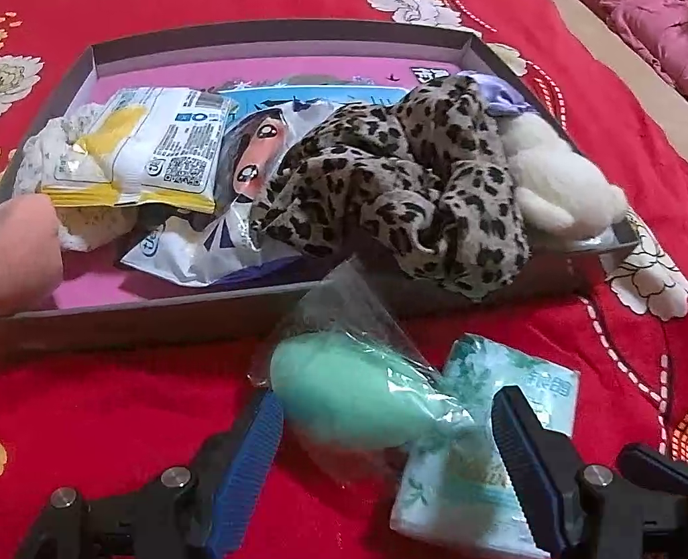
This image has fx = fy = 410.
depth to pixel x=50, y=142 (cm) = 14
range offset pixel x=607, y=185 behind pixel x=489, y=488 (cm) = 3
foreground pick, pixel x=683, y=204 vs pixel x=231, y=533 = pixel x=231, y=533
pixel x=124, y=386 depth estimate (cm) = 13
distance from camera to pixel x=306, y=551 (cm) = 12
